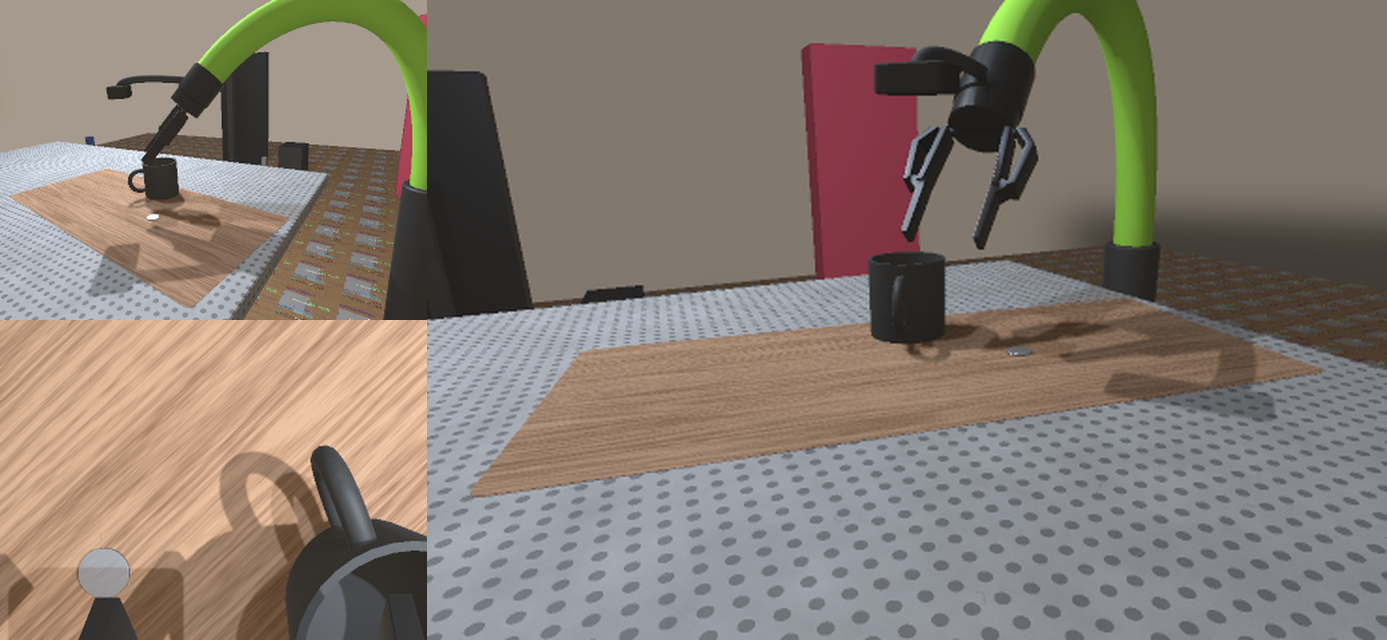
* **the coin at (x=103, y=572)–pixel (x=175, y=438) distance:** 7.1 cm.
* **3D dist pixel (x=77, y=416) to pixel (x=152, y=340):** 5.0 cm.
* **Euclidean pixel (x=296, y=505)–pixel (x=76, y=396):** 11.5 cm.
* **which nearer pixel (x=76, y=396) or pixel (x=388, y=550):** Pixel (x=388, y=550).
